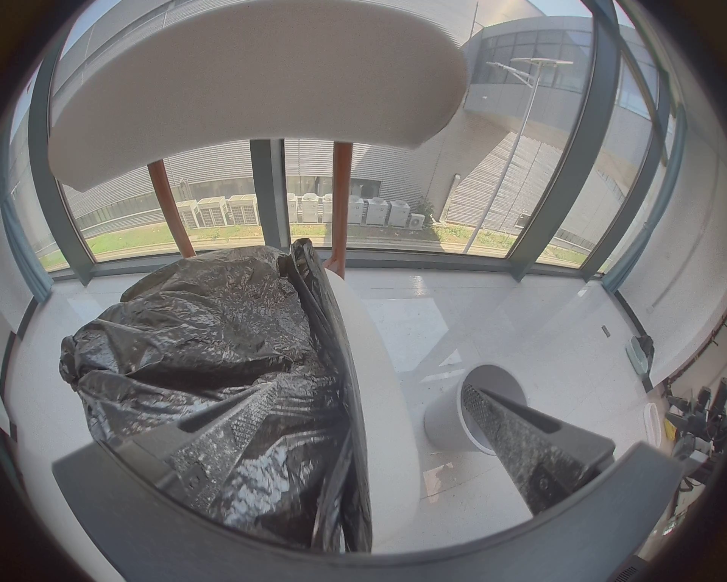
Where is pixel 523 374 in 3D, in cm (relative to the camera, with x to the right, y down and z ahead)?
(70.7, 36.8, 67.9)

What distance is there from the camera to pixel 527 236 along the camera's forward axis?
1.018 meters

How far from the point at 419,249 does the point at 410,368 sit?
64.8cm

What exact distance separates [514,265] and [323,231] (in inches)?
49.63

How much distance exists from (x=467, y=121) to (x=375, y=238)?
2.239 feet

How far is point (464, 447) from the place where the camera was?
1.090ft

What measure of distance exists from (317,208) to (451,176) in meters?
0.622

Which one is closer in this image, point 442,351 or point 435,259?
point 442,351

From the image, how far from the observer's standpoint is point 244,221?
0.742 m

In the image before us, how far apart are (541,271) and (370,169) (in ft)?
5.093

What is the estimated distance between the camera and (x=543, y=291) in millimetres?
1124

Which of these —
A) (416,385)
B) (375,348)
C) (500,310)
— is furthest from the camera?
(500,310)

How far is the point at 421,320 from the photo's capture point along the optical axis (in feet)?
2.663

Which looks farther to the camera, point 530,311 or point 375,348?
point 530,311

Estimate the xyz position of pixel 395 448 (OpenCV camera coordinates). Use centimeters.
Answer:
(3.1, 15.4, 15.9)

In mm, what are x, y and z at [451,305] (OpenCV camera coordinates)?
(425, 69, 899)

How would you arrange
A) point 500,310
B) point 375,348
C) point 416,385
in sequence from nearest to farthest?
point 375,348
point 416,385
point 500,310

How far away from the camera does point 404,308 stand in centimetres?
84.6

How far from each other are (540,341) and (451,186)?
0.929m

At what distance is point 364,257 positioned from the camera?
0.944 meters

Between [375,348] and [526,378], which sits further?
[526,378]

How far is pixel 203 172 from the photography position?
55.3 centimetres

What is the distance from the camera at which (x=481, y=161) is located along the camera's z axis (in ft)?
2.349
